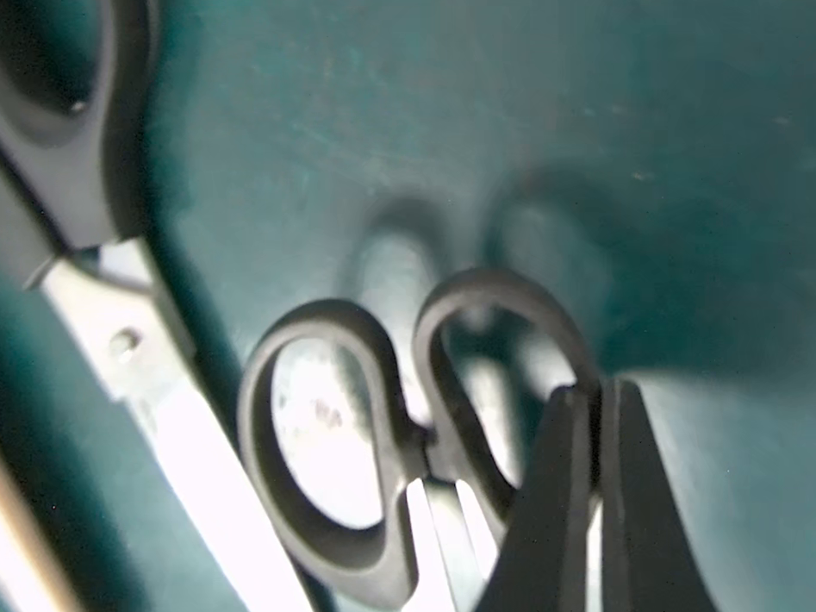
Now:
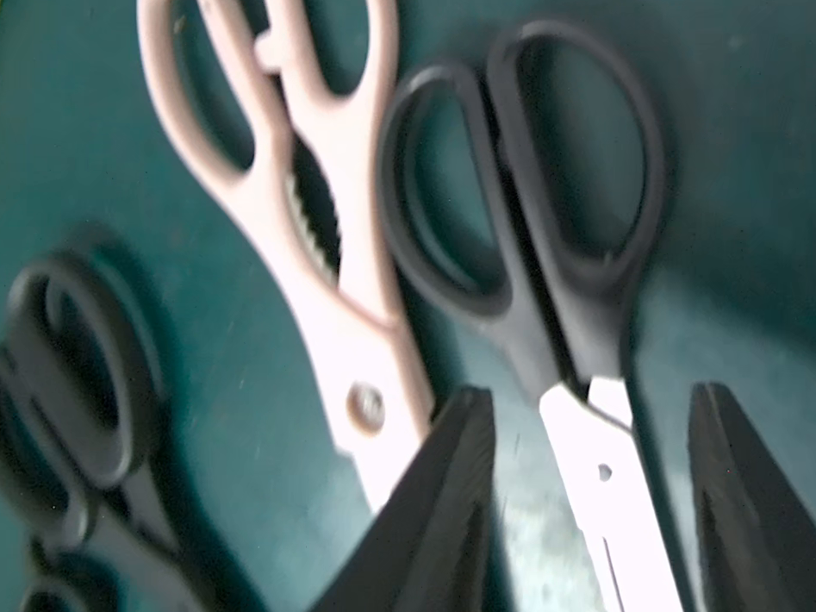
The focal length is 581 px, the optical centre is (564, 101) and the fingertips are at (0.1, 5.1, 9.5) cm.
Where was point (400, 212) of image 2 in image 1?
out of view
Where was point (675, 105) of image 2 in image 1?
out of view
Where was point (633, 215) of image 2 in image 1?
[97, 53]
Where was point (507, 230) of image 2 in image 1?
out of view
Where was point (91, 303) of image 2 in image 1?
out of view
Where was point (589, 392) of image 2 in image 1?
[99, 261]
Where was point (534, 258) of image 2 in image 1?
out of view
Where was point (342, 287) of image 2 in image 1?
out of view
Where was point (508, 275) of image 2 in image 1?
out of view
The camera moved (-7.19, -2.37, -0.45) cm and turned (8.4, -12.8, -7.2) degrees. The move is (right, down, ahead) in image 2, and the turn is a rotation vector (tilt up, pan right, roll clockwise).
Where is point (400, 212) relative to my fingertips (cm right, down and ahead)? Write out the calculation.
Same point in image 1: out of view, so can't triangulate
Depth by eye ≈ 14.1 cm
Right of the camera ≈ -4.0 cm
Down from the camera ≈ 2.5 cm
Offset = (right, down, depth) - fingertips = (-4.0, 2.5, 14.1) - (0.1, 5.1, 9.5) = (-4.1, -2.6, 4.6) cm
If I closed now, would that point be between the fingertips? no
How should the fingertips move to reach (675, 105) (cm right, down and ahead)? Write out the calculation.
Same point in image 1: out of view, so can't triangulate
Depth by eye ≈ 12.9 cm
Right of the camera = (x - centre x) · depth / focal length = (675 - 564) · 12.9 / 581 = 2.5 cm
Down from the camera = (y - centre y) · depth / focal length = (105 - 101) · 12.9 / 581 = 0.1 cm
Offset = (right, down, depth) - fingertips = (2.5, 0.1, 12.9) - (0.1, 5.1, 9.5) = (2.4, -5.0, 3.4) cm
If I closed now, would that point be between the fingertips? no
